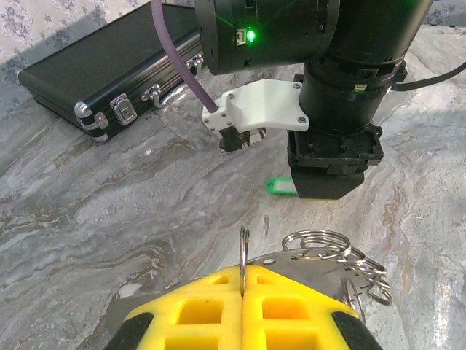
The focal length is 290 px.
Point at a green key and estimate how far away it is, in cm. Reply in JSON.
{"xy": [279, 187], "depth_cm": 31.7}
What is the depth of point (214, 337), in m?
0.06
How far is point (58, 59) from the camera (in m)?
0.45
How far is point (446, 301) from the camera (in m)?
0.23
